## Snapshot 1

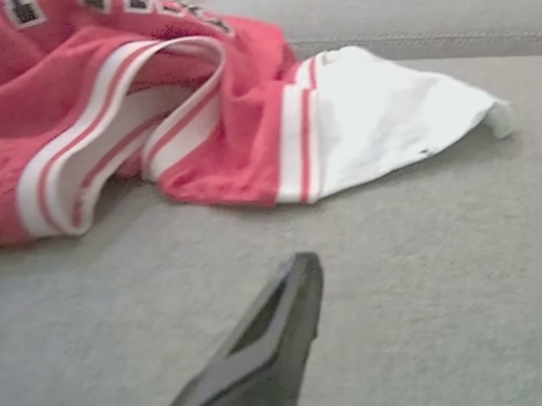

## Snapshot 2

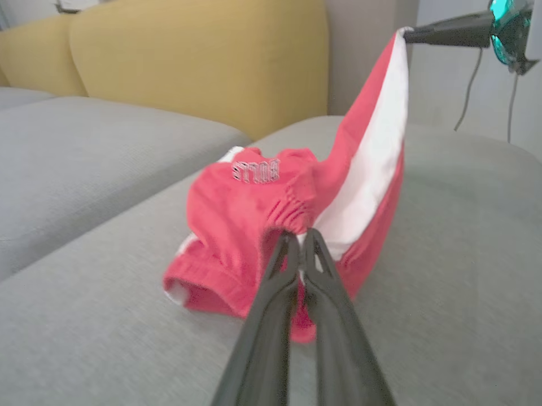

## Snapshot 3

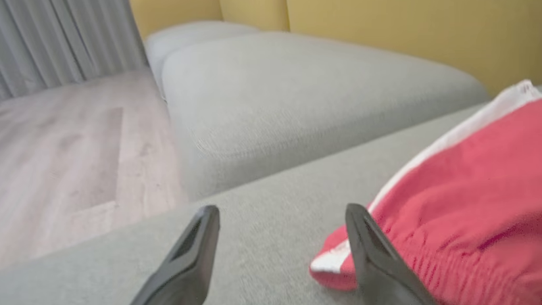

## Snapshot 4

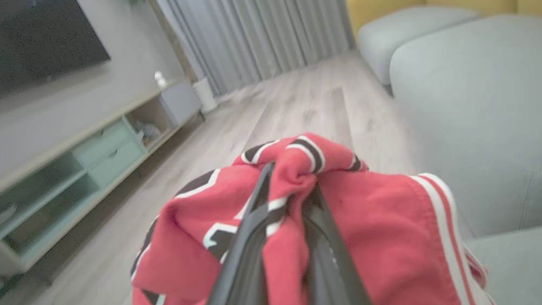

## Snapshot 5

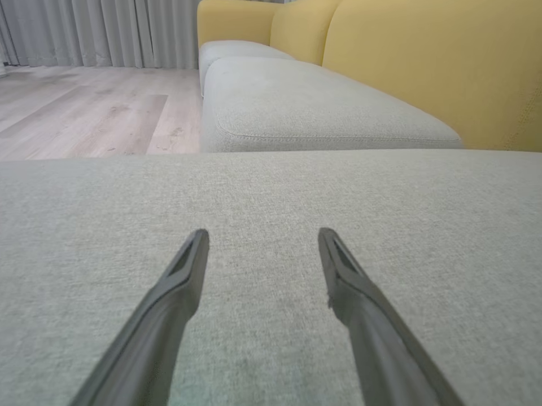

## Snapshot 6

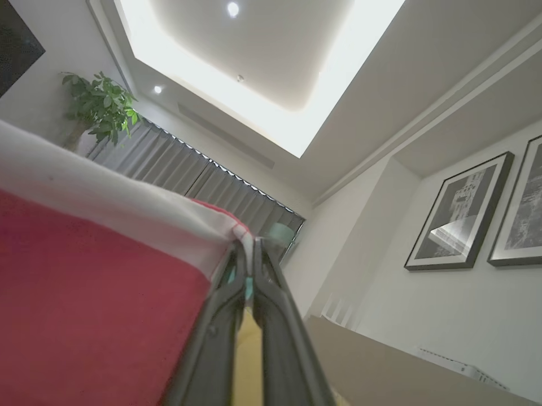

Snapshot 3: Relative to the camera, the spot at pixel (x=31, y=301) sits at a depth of 20.9 cm.
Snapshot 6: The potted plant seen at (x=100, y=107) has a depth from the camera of 278.9 cm.
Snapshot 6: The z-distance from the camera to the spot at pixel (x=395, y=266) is 168.4 cm.
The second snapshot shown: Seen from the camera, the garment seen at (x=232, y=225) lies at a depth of 22.7 cm.
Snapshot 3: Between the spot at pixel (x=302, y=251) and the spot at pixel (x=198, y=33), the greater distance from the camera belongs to the spot at pixel (x=198, y=33).
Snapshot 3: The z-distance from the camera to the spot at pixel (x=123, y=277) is 21.3 cm.
